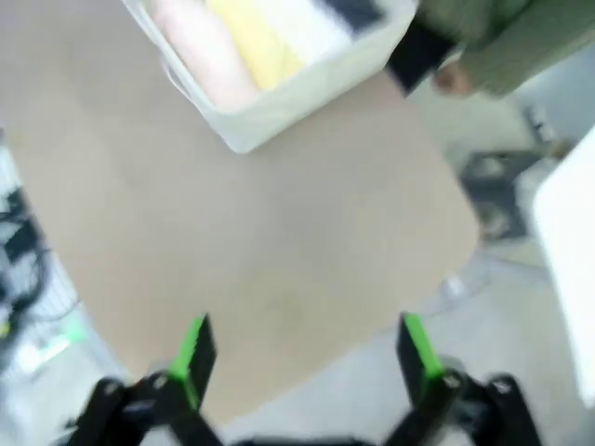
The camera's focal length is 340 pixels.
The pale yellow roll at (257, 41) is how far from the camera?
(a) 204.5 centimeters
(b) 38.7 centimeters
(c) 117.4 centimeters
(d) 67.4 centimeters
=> b
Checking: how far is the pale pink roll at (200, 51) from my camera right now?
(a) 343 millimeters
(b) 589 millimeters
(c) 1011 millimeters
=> a
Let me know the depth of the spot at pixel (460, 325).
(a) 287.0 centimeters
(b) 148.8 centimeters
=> b
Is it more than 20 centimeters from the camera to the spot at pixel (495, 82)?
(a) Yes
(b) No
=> a
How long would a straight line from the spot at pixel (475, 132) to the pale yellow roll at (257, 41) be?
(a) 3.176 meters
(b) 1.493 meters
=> b
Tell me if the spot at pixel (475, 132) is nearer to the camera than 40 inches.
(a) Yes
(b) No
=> b
